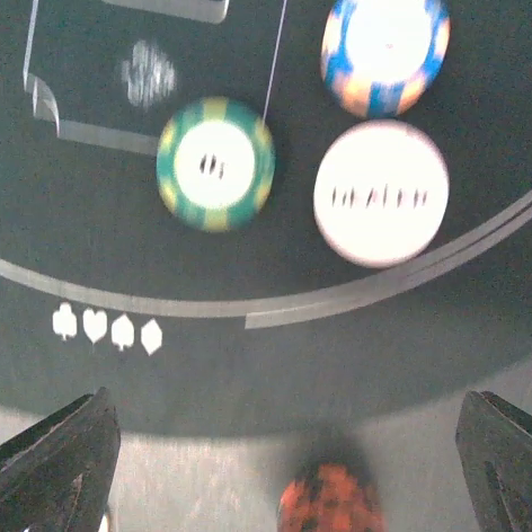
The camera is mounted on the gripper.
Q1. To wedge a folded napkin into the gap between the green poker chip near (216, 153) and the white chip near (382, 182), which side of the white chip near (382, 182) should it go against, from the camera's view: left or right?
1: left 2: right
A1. 1

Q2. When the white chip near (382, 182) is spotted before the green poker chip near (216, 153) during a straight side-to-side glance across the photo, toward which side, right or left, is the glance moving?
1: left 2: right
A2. 1

